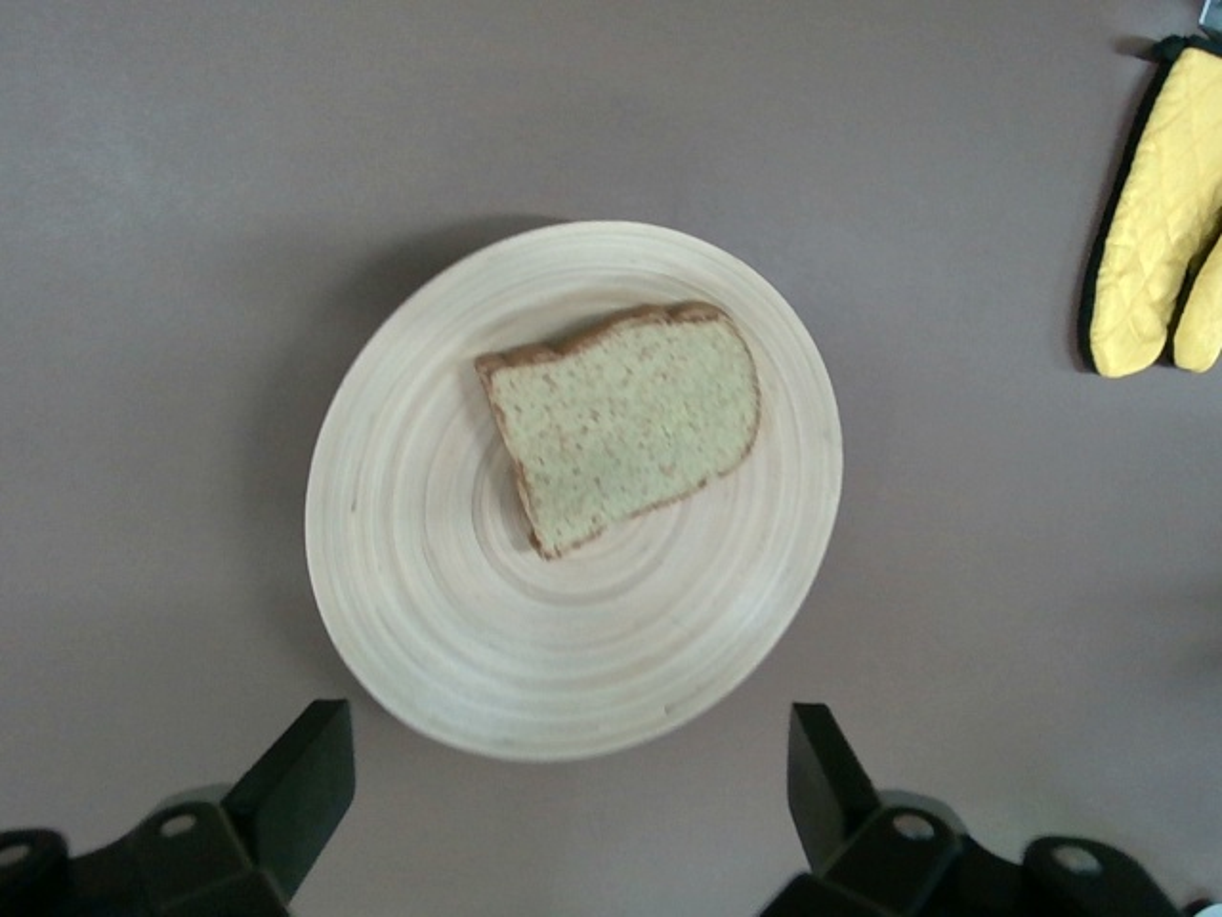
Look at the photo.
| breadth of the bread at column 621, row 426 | 0.139 metres |
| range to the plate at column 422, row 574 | 0.390 metres |
